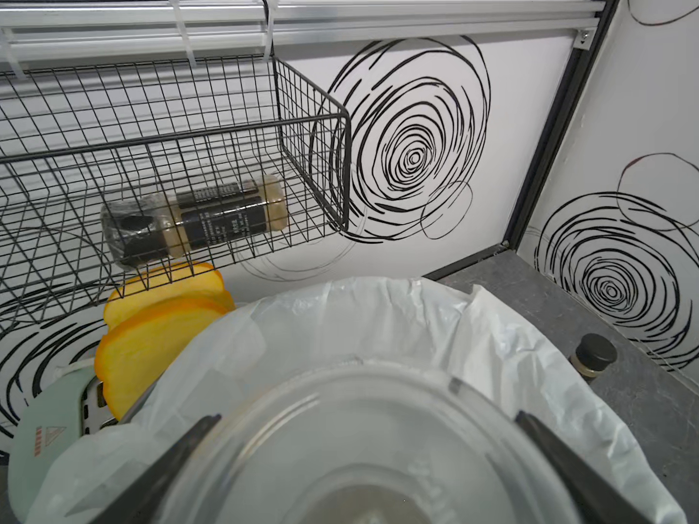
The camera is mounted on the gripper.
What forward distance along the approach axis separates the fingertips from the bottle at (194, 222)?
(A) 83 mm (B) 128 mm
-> B
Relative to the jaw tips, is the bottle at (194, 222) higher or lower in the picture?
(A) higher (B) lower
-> A
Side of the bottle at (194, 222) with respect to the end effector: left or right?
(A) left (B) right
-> A
